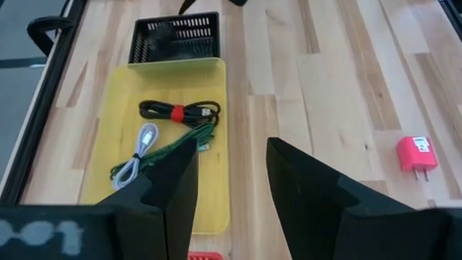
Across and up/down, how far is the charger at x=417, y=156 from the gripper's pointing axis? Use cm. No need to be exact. 26 cm right and 14 cm down
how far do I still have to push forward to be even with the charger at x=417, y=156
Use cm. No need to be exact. 23 cm
